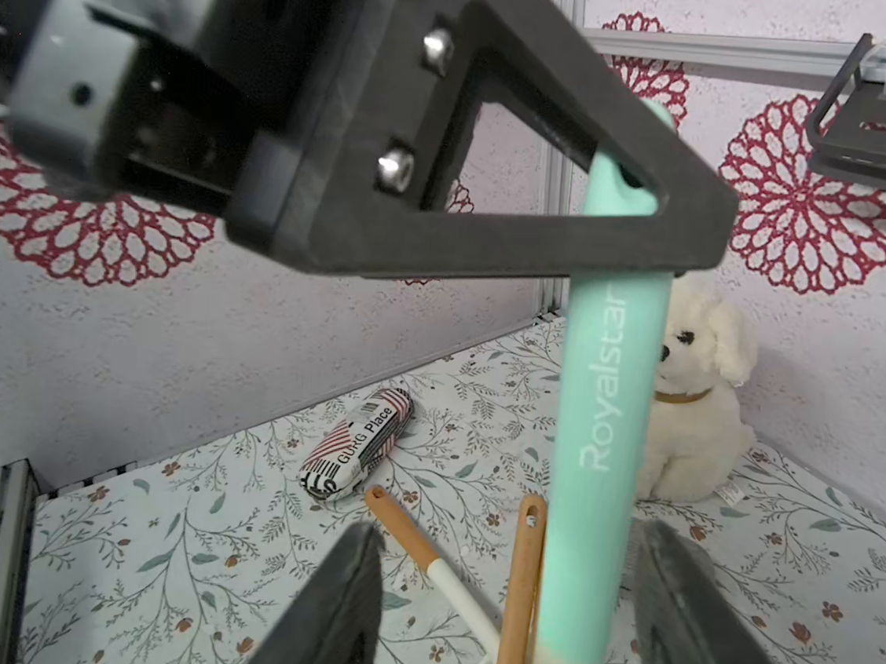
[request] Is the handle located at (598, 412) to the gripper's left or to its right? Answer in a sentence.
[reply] The handle located at (598, 412) is positioned to the gripper's right.
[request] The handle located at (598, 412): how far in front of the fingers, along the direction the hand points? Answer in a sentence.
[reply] The axial distance from the jaws to the handle located at (598, 412) is 0.015 metres.
